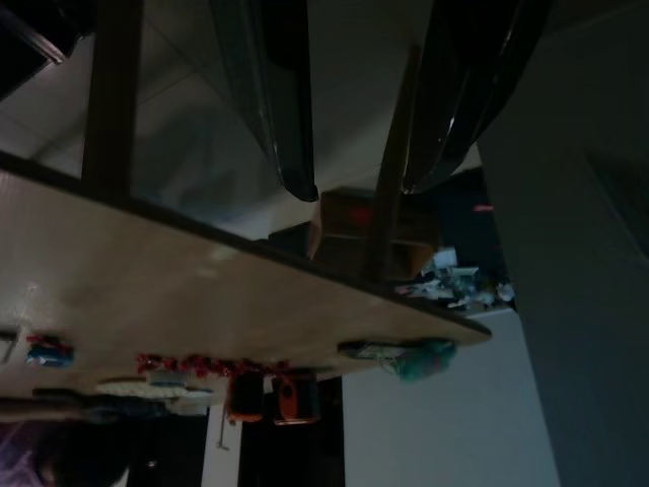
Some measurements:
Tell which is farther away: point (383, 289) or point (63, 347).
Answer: point (63, 347)
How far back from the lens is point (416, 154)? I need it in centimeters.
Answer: about 9.9 centimetres
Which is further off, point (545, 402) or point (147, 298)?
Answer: point (545, 402)
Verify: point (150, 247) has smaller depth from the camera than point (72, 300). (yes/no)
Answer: yes
